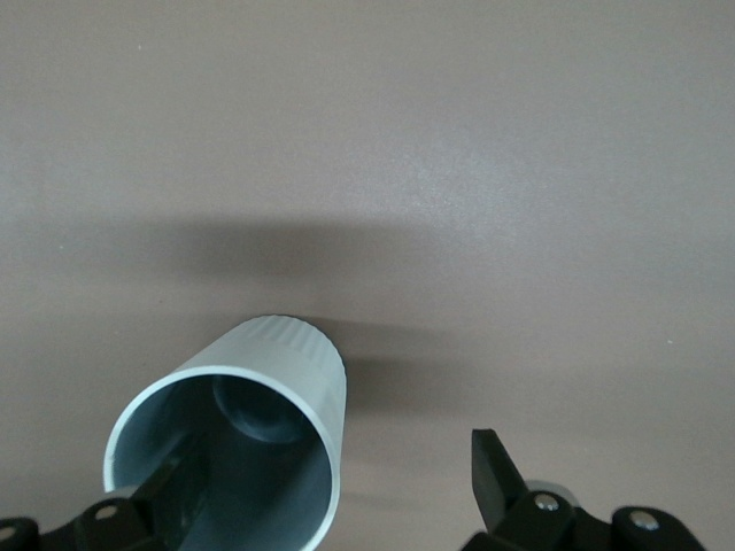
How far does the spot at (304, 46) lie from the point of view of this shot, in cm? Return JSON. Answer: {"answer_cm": 21.9}
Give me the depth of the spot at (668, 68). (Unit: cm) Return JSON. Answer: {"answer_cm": 21.8}
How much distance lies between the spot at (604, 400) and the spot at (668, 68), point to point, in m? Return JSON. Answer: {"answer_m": 0.174}
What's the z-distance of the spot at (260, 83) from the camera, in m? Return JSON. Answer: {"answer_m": 0.222}
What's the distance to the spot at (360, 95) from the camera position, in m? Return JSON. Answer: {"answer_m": 0.222}
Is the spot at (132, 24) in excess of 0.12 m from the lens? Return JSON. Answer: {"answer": true}
